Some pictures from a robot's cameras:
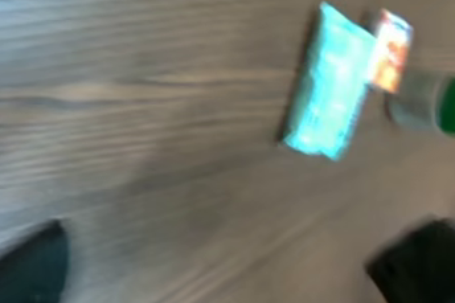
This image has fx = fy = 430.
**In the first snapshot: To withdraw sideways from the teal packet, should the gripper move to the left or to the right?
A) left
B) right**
A) left

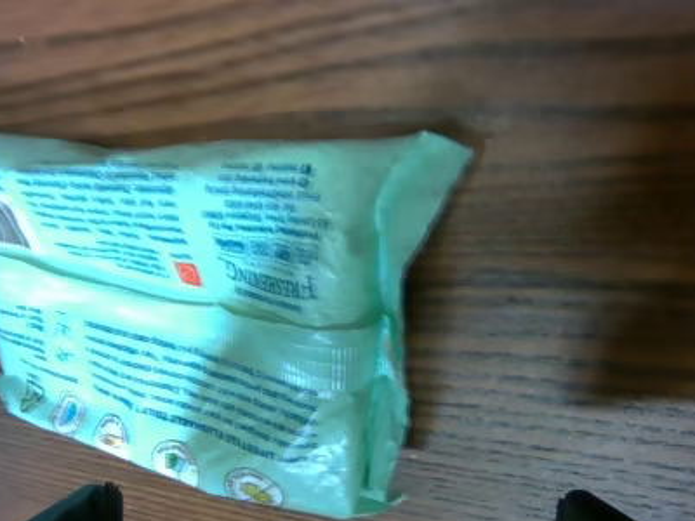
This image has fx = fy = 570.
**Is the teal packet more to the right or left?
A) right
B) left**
B) left

